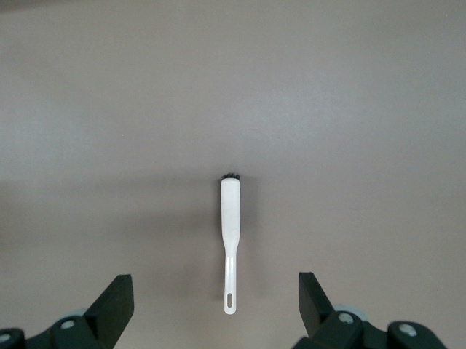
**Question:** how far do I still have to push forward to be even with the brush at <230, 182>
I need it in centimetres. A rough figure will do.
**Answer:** 42

